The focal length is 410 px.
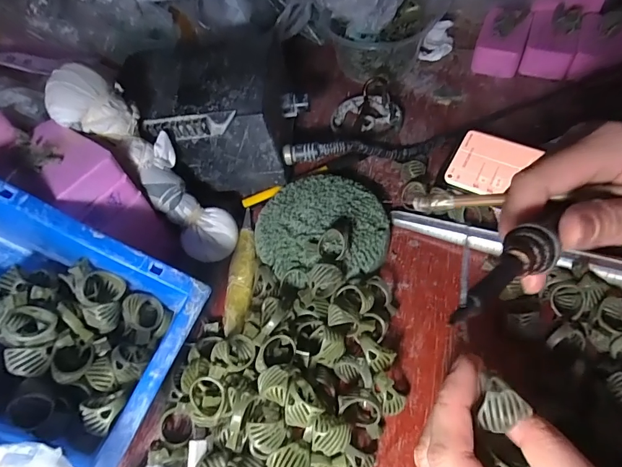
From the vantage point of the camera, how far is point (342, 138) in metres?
0.388

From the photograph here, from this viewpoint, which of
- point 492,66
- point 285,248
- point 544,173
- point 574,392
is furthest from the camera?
point 492,66

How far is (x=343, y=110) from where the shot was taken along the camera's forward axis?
1.351 ft

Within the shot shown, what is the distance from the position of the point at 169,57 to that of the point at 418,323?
31.1 centimetres

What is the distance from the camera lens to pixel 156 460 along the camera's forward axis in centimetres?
23.1

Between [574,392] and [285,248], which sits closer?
[574,392]

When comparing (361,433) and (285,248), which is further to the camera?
(285,248)

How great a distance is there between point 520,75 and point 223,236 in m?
0.356

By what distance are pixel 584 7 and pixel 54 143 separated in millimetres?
534

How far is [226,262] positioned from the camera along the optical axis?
1.074ft

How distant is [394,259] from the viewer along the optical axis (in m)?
0.320

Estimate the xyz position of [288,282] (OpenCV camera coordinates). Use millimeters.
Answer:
(-17, 37, 302)

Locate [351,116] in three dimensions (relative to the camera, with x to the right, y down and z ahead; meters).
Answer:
(0.042, -0.120, 0.413)

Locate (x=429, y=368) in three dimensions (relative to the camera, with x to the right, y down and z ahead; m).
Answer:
(0.080, 0.091, 0.272)

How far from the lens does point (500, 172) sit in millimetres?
344

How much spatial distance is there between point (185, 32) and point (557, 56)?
383mm

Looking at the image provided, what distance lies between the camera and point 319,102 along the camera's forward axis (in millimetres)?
434

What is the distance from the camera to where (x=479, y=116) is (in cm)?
39.9

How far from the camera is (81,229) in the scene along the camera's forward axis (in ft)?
0.772

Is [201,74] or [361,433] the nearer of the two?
[361,433]

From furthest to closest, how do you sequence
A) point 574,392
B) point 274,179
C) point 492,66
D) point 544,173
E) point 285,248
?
point 492,66
point 274,179
point 285,248
point 574,392
point 544,173

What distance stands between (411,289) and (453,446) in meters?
0.147

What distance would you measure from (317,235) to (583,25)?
356 mm
